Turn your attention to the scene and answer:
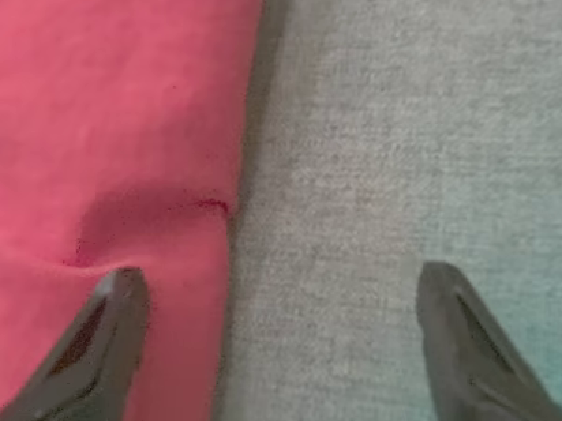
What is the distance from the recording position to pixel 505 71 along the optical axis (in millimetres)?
119

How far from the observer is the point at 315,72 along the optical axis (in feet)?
0.433

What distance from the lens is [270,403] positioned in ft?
0.356

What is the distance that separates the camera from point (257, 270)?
11.9 centimetres

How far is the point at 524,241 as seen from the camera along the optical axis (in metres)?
0.106

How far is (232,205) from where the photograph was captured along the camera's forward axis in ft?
0.384

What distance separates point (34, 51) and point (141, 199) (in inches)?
1.28

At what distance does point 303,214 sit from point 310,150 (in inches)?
0.51

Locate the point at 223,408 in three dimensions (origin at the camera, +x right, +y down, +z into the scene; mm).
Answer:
(-10, 33, 111)

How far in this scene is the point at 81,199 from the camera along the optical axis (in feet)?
0.340

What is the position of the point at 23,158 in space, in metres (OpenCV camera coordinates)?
(-0.042, -0.008, 0.108)

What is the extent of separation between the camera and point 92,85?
11.0 cm

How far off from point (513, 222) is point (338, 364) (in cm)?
3.6

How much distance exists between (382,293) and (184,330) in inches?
1.28

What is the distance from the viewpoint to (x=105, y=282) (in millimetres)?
99

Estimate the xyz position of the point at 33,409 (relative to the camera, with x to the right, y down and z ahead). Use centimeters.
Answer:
(-2.9, 2.3, 7.6)

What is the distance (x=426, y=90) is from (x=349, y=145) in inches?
0.66
